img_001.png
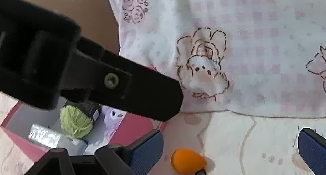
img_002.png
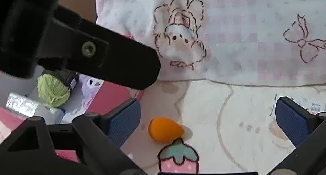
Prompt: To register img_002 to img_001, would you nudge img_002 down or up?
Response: down

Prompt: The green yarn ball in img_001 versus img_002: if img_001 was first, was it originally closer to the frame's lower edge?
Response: yes

